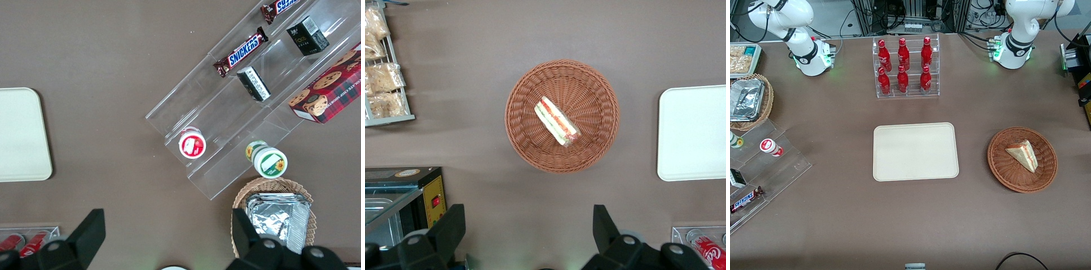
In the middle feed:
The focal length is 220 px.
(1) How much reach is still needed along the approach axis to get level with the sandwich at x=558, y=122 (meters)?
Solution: In the pointing direction, the distance still to close between the jaws and the sandwich at x=558, y=122 is 0.366 m.
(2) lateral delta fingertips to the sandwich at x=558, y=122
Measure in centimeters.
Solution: With respect to the gripper tips, the lateral displacement of the sandwich at x=558, y=122 is 4.2 cm right.
